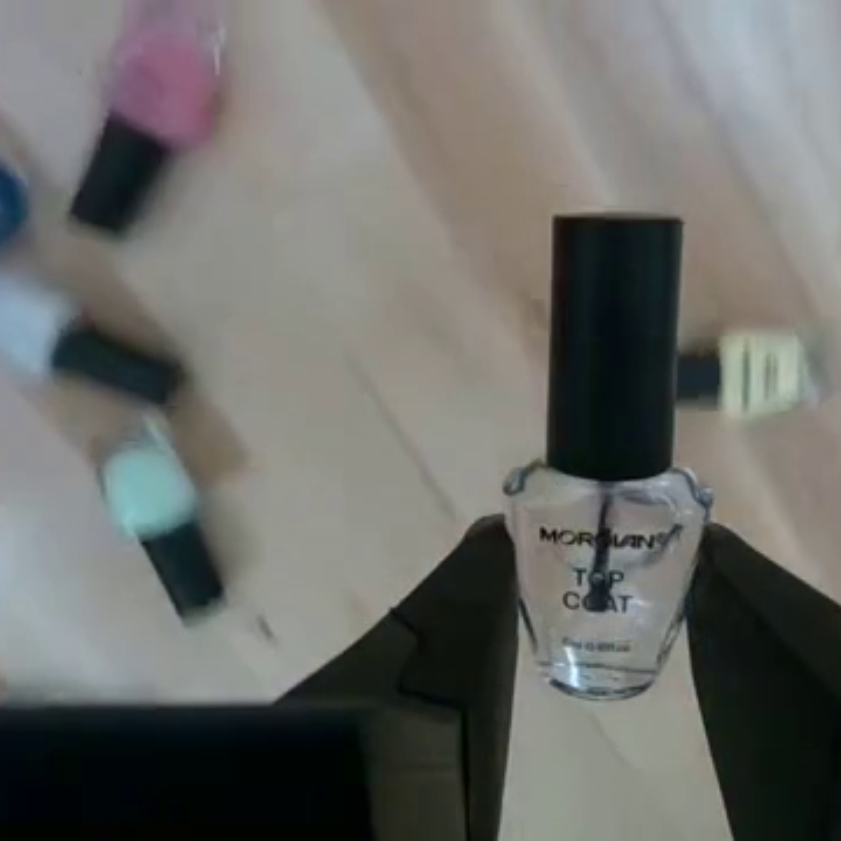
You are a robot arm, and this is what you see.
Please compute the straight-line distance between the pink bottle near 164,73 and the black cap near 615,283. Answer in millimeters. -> 158
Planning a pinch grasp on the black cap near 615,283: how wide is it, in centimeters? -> 1.5
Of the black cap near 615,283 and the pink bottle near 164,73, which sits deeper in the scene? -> pink bottle
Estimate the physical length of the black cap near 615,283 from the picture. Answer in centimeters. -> 3.3
